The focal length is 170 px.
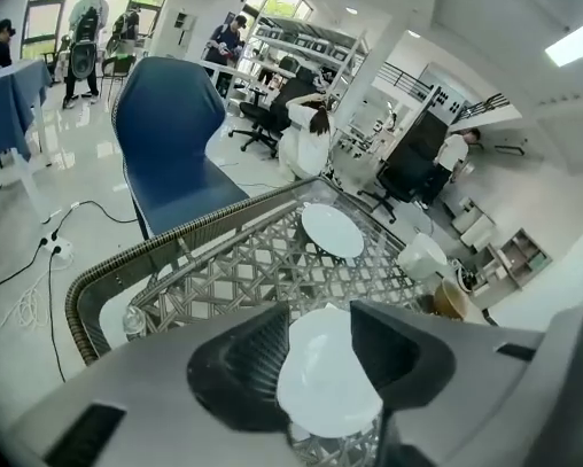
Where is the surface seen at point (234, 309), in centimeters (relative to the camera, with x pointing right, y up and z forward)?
(-7.4, -9.7, 21.4)

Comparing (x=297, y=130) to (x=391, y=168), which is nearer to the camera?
(x=297, y=130)

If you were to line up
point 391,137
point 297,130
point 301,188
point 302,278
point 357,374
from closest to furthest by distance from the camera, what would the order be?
point 357,374 → point 302,278 → point 301,188 → point 297,130 → point 391,137

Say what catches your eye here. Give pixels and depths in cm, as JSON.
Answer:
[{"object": "white mug", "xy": [424, 256], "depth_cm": 32.0}]

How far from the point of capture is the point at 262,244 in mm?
299

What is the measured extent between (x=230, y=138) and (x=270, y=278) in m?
2.23

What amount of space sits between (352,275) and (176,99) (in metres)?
0.81

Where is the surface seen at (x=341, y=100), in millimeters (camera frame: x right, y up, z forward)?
(710, 2033, 2117)

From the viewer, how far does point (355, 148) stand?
3.03 meters

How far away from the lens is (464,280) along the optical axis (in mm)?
1859

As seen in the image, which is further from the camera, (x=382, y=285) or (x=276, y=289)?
(x=382, y=285)

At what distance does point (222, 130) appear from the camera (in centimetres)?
203.5

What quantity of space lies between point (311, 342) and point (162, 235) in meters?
0.24

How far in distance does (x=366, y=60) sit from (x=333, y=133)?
1.61 metres

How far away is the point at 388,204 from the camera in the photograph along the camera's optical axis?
87.49 inches

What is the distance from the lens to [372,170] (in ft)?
9.17

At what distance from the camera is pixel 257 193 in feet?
4.80

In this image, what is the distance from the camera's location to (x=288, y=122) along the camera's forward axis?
1812 millimetres
